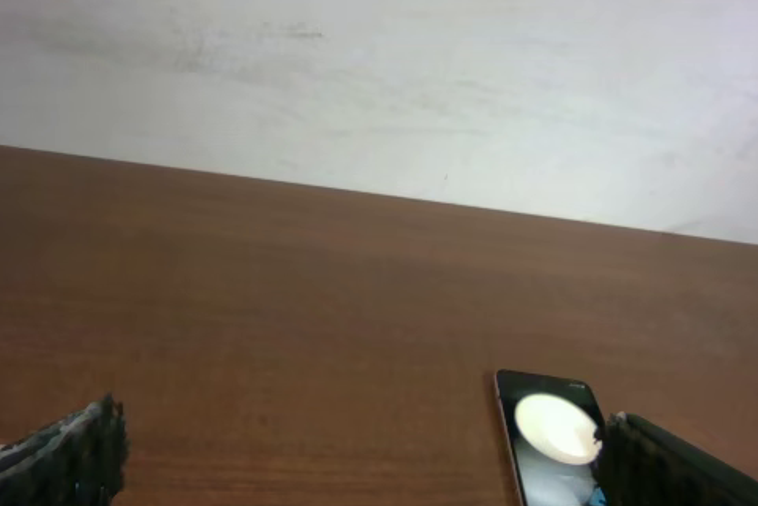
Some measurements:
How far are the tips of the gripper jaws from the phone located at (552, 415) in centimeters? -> Around 27.9 centimetres
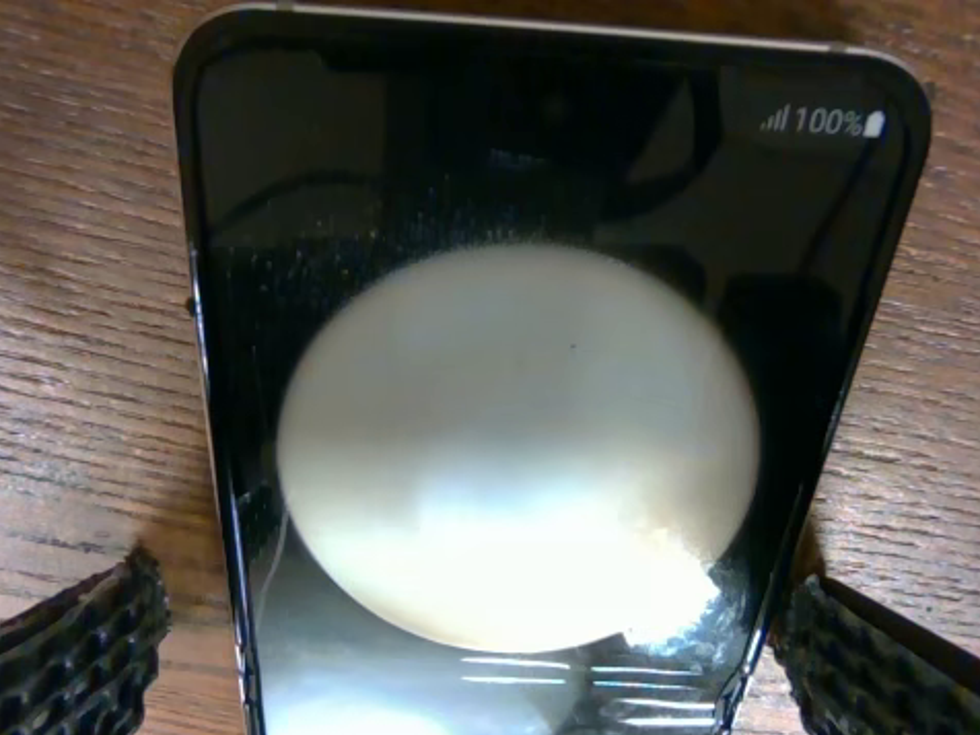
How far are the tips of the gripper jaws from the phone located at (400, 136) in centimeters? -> Around 6.4 centimetres
